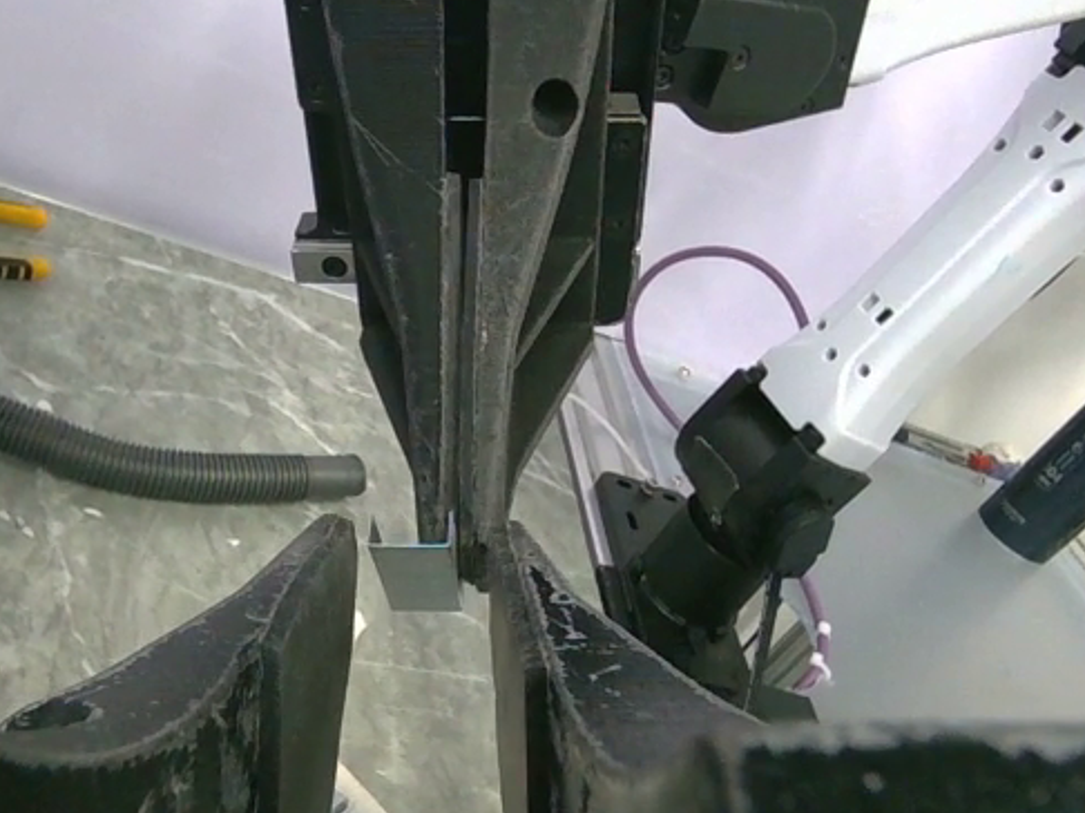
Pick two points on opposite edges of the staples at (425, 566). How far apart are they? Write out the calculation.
Real size: about 1.3 cm
Edge pixels: (376, 566), (456, 566)
Apparent size = 456 - 376 = 80 px
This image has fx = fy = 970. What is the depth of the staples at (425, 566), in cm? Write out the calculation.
Depth = focal length * real size / apparent size = 970 * 1.3 / 80 = 15.8 cm
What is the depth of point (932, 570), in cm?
74.4
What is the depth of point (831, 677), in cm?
59.2
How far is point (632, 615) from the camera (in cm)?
54.8
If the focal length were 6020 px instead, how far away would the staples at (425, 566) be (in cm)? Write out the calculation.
Depth = focal length * real size / apparent size = 6020 * 1.3 / 80 = 97.8 cm
